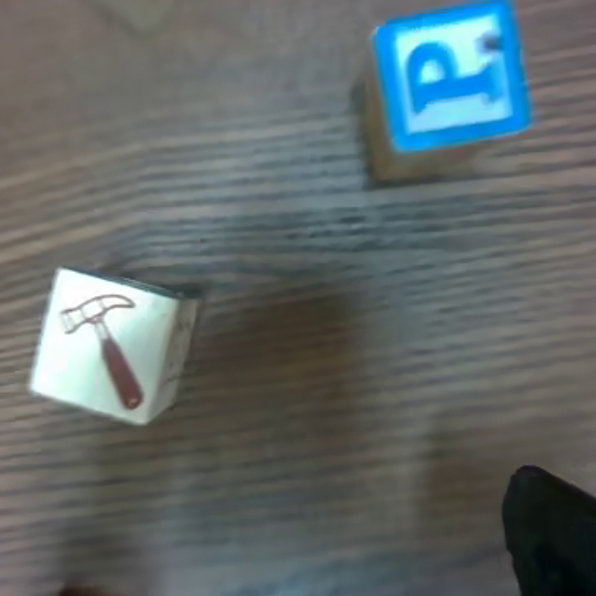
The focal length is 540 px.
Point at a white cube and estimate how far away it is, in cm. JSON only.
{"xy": [118, 322], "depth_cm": 12.2}
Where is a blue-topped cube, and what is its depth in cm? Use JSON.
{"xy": [449, 101], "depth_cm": 11.7}
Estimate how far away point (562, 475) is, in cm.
14.4
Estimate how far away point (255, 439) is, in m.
0.151
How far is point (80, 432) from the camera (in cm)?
15.5
